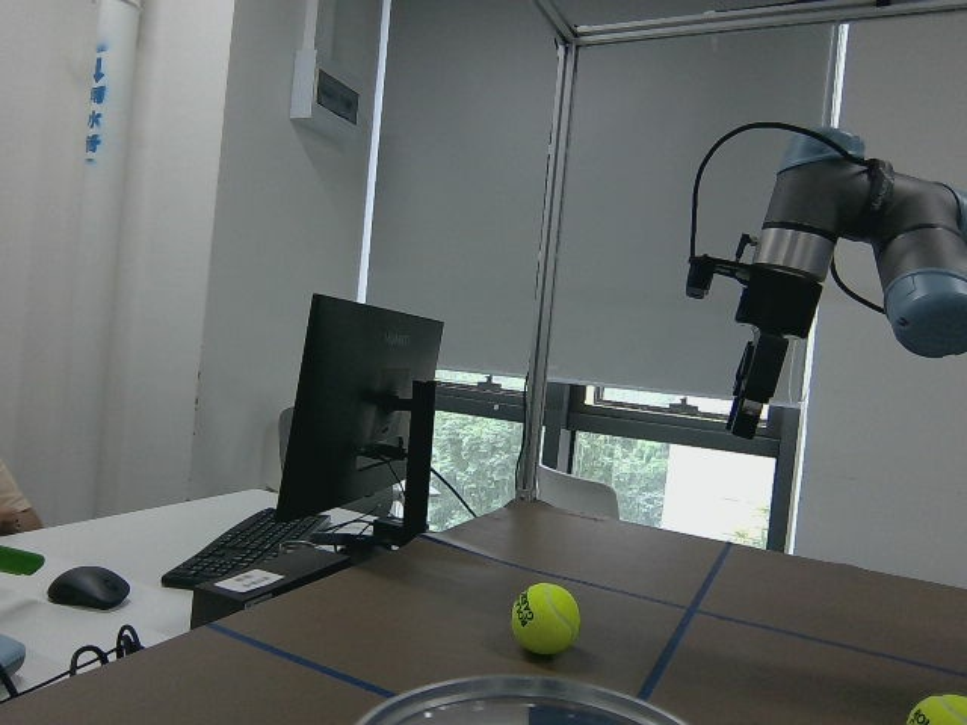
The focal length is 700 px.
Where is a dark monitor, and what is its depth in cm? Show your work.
Pixel: (360, 437)
Endpoints: (353, 502), (385, 310)
Apparent span = sqrt((385 - 353)^2 + (502 - 310)^2) = 195 px
Real span ≈ 31.3 cm
Depth = focal length * real span / apparent span = 700 * 31.3 / 195 = 112.4 cm
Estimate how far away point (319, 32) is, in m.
2.460
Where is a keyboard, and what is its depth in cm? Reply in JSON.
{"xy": [253, 539], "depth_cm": 123.2}
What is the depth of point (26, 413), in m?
2.311
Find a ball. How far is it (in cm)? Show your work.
Pixel: (546, 618)
Endpoints: (545, 583), (545, 654)
Apparent span = 654 - 583 = 71 px
Real span ≈ 6.6 cm
Depth = focal length * real span / apparent span = 700 * 6.6 / 71 = 65.1 cm
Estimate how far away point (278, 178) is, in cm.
239.4
